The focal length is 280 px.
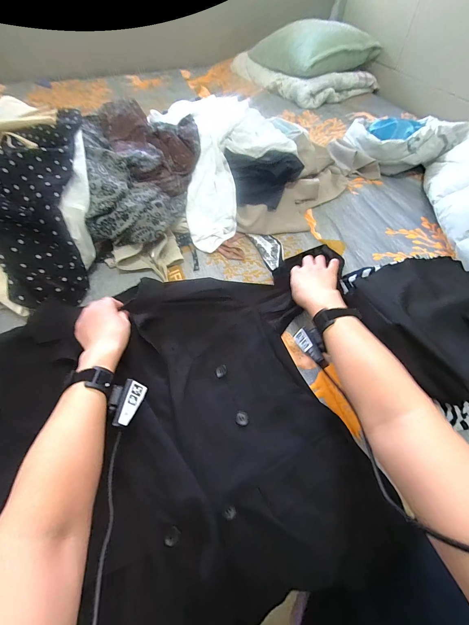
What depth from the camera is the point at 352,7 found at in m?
1.278

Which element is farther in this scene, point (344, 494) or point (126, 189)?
point (126, 189)

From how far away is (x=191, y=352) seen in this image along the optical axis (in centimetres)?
50.8

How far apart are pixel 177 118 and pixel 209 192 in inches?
10.46

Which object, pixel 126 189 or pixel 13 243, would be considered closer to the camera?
pixel 13 243

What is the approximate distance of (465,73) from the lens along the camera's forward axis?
101.8 cm

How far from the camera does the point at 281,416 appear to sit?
17.46 inches

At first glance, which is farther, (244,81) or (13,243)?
(244,81)

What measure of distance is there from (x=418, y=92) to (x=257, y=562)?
1.698 meters

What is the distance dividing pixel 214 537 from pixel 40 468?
232 mm

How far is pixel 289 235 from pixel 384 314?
1.124 feet

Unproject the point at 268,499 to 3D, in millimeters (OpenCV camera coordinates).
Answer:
(48, 259, 389)

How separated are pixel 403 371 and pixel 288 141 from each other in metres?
0.642

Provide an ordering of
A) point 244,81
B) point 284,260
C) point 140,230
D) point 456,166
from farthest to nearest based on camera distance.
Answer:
point 244,81 → point 456,166 → point 284,260 → point 140,230

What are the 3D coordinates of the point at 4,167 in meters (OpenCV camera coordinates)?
(-0.418, -0.264, 0.509)

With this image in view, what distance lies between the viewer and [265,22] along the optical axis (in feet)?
5.423

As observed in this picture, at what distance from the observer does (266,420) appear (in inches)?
17.45

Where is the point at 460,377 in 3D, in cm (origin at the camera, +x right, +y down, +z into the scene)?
(32.0, 9.2, 39.6)

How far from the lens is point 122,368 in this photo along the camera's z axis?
453 millimetres

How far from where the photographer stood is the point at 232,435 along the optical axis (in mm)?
432

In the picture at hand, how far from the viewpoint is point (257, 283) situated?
627mm

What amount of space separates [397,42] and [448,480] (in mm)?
1693

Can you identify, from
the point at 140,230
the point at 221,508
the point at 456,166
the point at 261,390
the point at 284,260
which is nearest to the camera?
the point at 221,508
